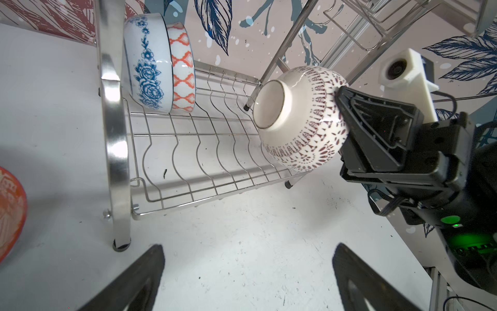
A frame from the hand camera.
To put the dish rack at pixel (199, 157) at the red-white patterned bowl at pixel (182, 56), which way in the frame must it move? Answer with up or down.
up

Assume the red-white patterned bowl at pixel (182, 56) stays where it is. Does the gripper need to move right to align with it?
no

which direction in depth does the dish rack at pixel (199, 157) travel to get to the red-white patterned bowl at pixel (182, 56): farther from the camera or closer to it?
closer

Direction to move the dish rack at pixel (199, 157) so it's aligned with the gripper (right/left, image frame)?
right

